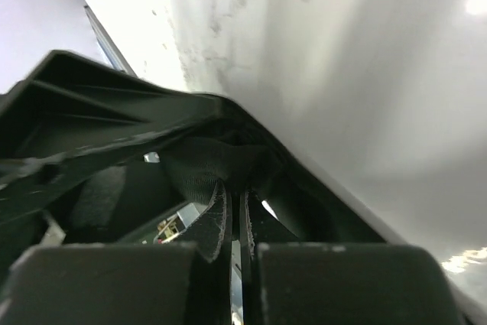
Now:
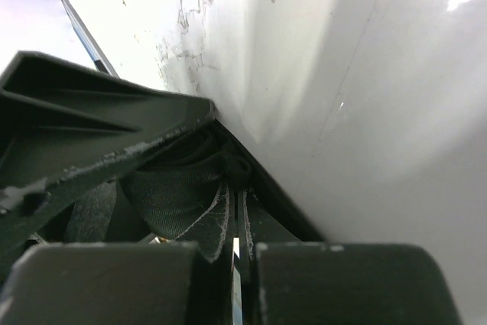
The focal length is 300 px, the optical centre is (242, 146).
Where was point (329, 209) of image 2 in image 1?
[358, 194]
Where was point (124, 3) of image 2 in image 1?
[154, 14]
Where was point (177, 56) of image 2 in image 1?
[207, 60]
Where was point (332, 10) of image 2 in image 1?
[361, 5]
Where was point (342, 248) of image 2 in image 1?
on the gripper
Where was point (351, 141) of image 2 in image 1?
[379, 125]
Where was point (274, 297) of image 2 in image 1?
on the gripper
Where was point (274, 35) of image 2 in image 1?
[305, 32]
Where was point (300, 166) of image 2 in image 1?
[329, 154]
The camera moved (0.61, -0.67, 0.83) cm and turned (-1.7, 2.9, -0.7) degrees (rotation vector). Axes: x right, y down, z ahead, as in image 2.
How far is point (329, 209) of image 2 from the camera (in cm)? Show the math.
Match in image 1: (358, 194)
Lens distortion: small
Corrected for the turn = (358, 194) rotated by (1.7, -2.9, 0.7) degrees = (340, 185)
Disparity in y = 185 − 209 = -24 px
Pixels from centre = 185 − 146 = 39 px
Depth = (focal length × move down − pixels from centre × move ahead) ÷ disparity = (300 × (-0.67) − 39 × 0.83) ÷ (-24) = (-201 − 32.37) ÷ (-24) = -233.37 ÷ (-24) = 9.7 cm
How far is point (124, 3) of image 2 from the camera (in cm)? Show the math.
Match in image 1: (154, 14)
Lens distortion: small
Corrected for the turn = (154, 14) rotated by (1.7, -2.9, 0.7) degrees = (138, 0)
Disparity in x = 138 − 124 = 14 px
Pixels from centre = 138 − 242 = -104 px
Depth = (focal length × move right − pixels from centre × move ahead) ÷ disparity = (300 × 0.61 − (-104) × 0.83) ÷ 14 = (183 − (-86.32)) ÷ 14 = 269.32 ÷ 14 = 19.2 cm
